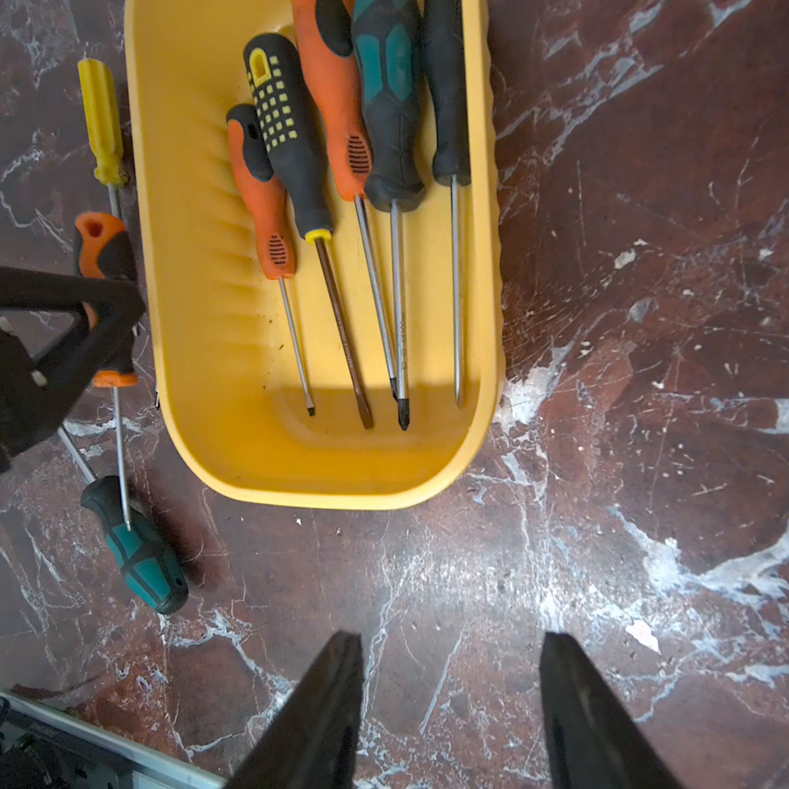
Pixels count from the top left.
To drag the orange screwdriver at (263, 195) toward the middle of the image, which side of it do you hold, left or right? right
Suppose the frame were flipped horizontally; would the green-handled screwdriver at (382, 28) then be leftward of the orange screwdriver at (263, 195)? yes
